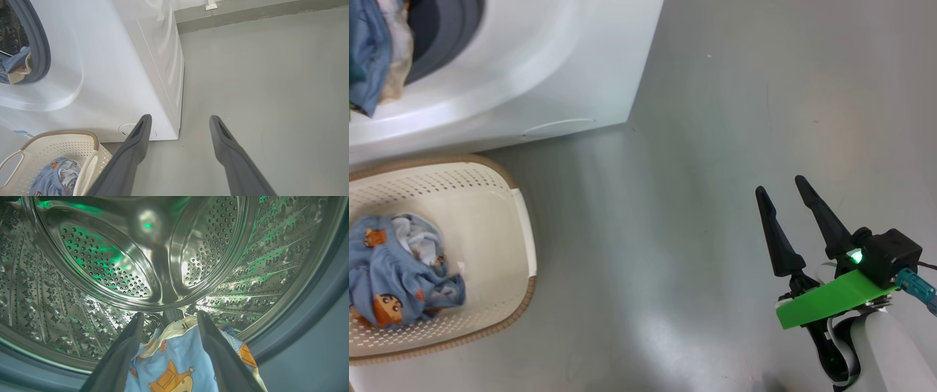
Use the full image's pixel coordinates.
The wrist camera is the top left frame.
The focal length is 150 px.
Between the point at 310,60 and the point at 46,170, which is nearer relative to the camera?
the point at 46,170

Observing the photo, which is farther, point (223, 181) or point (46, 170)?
point (46, 170)

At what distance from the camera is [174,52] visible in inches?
18.81

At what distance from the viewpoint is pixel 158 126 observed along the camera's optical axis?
39.5 centimetres

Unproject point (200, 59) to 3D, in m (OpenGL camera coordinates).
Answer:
(0.123, 0.181, -0.682)

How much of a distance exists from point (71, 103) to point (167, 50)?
0.267m

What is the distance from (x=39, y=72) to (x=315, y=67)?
80.7cm

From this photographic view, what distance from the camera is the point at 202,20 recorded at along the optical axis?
2.663ft

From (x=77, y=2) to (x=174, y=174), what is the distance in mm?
417

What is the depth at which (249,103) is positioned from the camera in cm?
47.8

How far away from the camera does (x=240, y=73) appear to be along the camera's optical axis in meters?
0.568

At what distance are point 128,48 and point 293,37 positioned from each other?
74.1 cm

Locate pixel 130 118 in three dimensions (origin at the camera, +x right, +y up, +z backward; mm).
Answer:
(-110, -51, -374)

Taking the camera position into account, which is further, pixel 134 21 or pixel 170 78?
pixel 170 78

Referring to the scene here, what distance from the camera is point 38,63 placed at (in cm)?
27.0

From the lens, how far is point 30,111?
381 mm

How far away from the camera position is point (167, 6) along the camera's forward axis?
0.431 m
